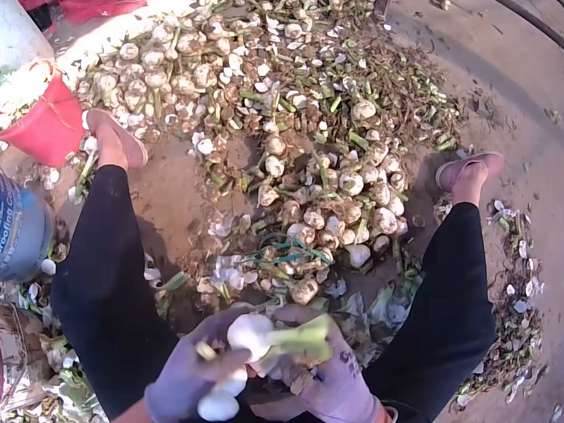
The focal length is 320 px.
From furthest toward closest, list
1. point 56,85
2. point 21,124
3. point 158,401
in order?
point 56,85
point 21,124
point 158,401

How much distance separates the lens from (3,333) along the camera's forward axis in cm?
43.3

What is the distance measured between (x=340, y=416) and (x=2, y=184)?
0.78m

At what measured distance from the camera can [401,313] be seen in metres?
0.70

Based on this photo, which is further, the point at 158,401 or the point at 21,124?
the point at 21,124

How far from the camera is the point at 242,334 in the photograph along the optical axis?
31.4 cm

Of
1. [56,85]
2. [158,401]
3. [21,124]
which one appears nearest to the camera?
[158,401]

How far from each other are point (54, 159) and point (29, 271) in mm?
350

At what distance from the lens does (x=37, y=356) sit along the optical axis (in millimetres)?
504

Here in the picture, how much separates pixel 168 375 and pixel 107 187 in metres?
0.46

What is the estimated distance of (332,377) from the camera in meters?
0.28

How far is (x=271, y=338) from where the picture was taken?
0.30m

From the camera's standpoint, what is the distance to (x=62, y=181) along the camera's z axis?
769 millimetres

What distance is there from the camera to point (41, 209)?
66.7 centimetres

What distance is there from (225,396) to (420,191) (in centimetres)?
72.3

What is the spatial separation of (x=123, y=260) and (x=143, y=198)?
29.7 centimetres

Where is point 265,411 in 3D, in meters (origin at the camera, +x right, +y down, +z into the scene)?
(-0.016, 0.363, 0.496)

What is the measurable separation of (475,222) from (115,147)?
0.88 m

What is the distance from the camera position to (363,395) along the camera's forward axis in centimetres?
28.2

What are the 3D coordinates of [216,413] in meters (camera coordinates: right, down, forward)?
(-0.062, 0.208, 0.275)

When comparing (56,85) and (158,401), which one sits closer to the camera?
(158,401)

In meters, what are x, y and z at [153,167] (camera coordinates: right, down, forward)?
(-0.331, -0.123, 0.783)
